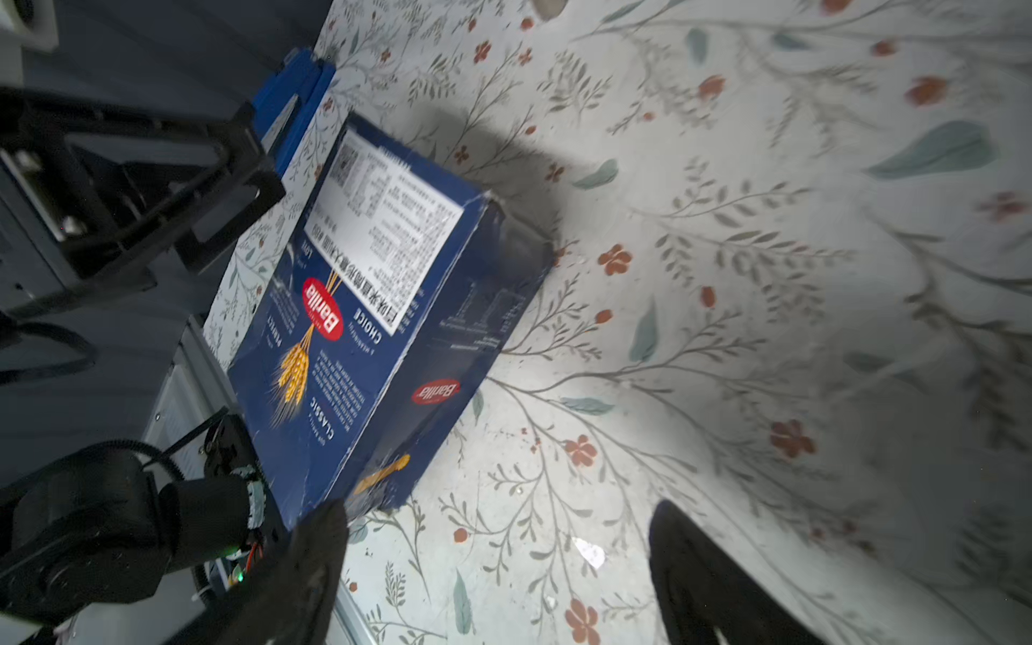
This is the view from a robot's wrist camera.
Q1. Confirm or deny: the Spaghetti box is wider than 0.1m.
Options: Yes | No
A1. Yes

